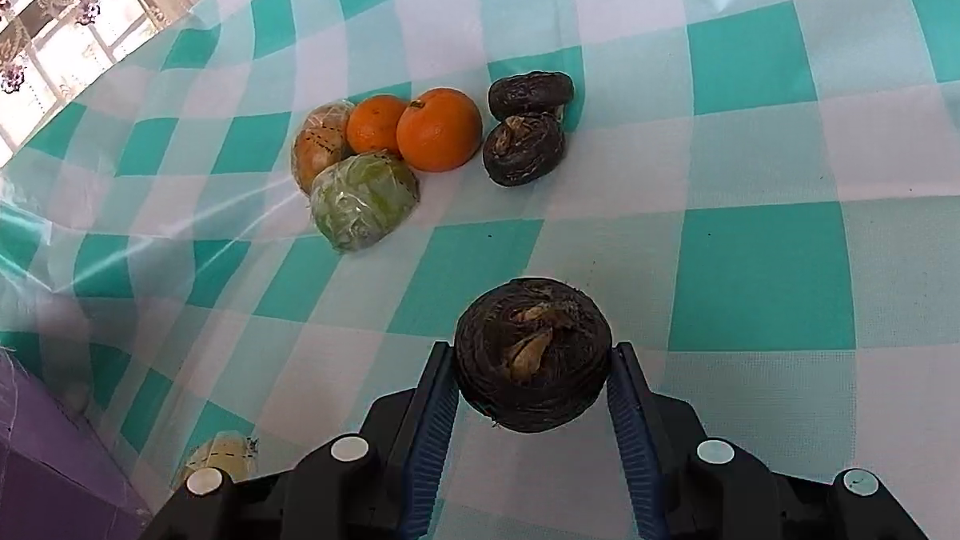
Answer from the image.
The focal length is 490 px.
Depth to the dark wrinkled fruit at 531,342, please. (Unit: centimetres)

11.1

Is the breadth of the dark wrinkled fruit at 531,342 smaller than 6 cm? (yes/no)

Yes.

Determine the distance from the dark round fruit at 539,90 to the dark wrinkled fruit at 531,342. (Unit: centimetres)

14.5

